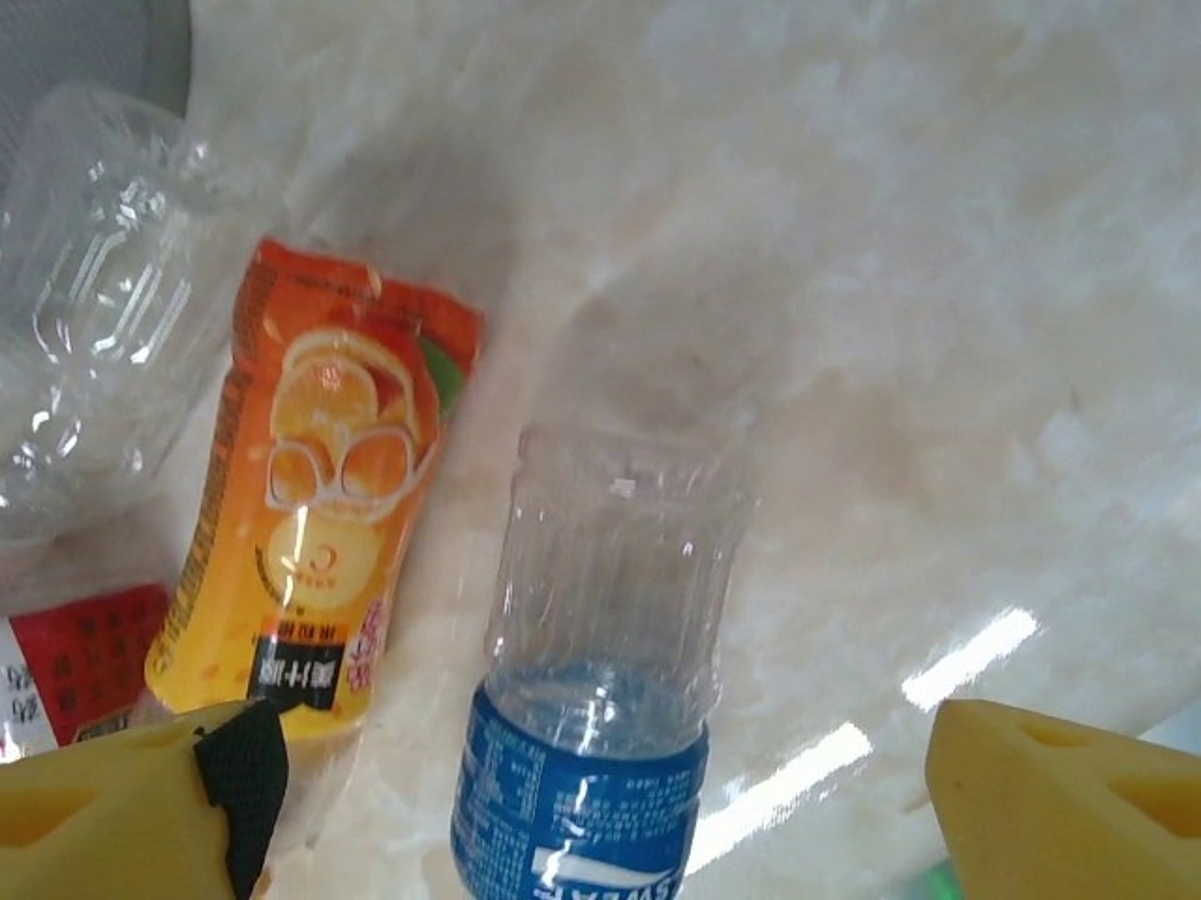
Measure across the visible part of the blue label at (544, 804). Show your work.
Real size: about 5.9 cm
Edges: (459, 790), (693, 831)
Size in pixels = sqrt((693 - 459)^2 + (831 - 790)^2) = 238 px
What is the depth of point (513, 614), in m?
0.234
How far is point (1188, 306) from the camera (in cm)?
19.7
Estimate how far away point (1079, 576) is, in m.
0.203
